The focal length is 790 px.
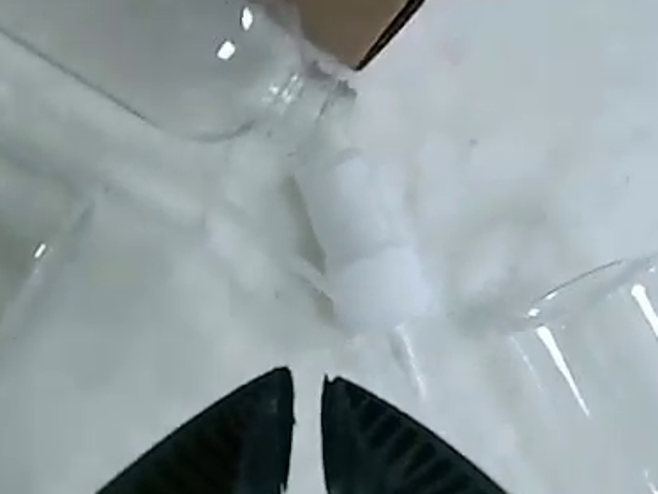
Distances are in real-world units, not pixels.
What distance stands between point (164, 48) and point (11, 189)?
0.052 meters

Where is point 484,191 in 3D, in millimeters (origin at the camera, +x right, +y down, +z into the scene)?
(45, -16, 233)

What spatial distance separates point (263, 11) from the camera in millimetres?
215

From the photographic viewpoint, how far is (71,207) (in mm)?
191

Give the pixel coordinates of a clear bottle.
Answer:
(122, 23)

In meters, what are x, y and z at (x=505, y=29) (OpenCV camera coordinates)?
(0.054, -0.066, 0.248)

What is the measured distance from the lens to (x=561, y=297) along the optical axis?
0.766 feet

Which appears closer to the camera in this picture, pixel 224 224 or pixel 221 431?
pixel 221 431

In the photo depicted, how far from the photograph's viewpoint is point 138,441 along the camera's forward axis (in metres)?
0.181

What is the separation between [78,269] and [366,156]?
0.081 metres

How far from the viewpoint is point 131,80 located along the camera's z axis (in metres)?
0.203

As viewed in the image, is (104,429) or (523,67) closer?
(104,429)

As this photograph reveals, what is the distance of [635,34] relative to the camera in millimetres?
267

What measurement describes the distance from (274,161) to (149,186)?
0.033 meters

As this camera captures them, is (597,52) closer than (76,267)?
No

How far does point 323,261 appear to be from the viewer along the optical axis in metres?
0.207

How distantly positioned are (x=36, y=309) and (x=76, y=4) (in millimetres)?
76

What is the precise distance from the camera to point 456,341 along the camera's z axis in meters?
0.218
